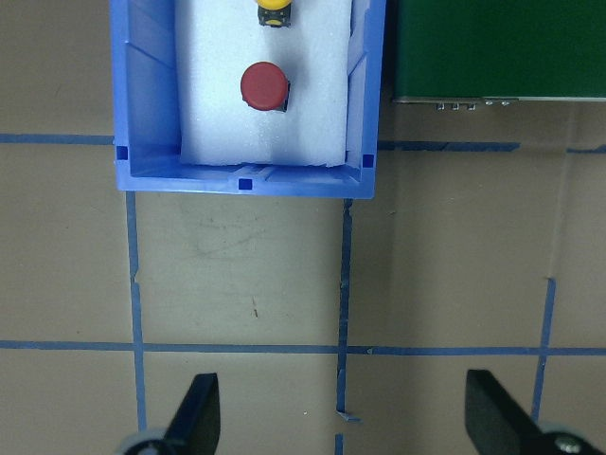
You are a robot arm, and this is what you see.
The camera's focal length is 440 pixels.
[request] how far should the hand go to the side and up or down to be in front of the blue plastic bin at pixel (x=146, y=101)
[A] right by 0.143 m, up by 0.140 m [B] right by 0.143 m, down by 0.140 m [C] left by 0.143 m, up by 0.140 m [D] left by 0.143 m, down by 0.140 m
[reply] C
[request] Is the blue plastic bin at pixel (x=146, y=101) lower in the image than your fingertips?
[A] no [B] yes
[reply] A
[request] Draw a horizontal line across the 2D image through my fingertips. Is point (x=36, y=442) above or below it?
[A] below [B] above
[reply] A
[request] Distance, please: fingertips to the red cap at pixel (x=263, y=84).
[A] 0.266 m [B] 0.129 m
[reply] A
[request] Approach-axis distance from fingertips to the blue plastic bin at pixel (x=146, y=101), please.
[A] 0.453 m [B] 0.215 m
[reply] B
